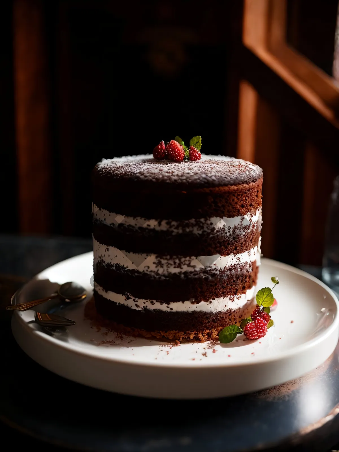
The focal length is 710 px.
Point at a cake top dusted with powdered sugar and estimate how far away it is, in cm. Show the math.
Pixel: (182, 170)
Opposite edges: (95, 169), (262, 173)
Size in the image = sqrt((262 - 95)^2 + (173 - 169)^2) = 167 px
True size ≈ 14.4 cm
Depth = focal length * true size / size in the image = 710 * 14.4 / 167 = 61.2 cm
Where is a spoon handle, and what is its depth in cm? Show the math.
Pixel: (30, 304)
Opposite edges: (6, 308), (57, 295)
Size in the image = sqrt((57 - 6)^2 + (308 - 295)^2) = 53 px
True size ≈ 4.6 cm
Depth = focal length * true size / size in the image = 710 * 4.6 / 53 = 61.6 cm
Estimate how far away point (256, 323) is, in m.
0.606
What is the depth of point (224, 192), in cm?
59.6
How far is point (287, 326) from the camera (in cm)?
63.1
